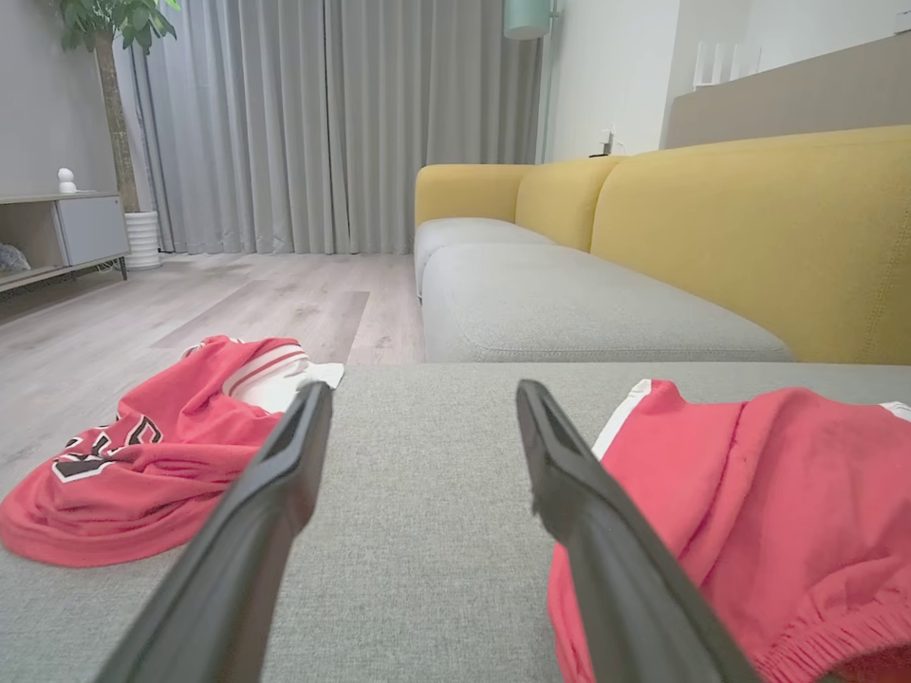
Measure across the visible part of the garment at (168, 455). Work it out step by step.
True span ≈ 23.3 cm
Edge pixels: (44, 561), (299, 346)
Apparent span = √((299 − 44)² + (561 − 346)²) = 334 px
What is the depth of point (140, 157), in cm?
344.2
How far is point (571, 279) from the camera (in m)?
1.016
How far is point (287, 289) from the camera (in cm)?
254.7
